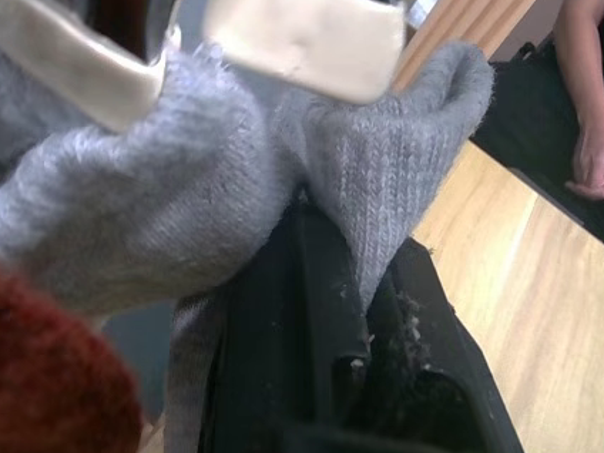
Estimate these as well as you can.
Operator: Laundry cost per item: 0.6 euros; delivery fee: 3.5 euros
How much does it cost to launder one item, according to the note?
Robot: Laundering one item costs 0.6 euros.
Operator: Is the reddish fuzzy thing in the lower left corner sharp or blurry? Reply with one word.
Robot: Blurry
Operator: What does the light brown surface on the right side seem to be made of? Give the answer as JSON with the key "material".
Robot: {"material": "wood"}
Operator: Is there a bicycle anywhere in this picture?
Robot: No, there's no bicycle.
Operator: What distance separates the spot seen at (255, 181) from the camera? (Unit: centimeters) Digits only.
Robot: 6.7
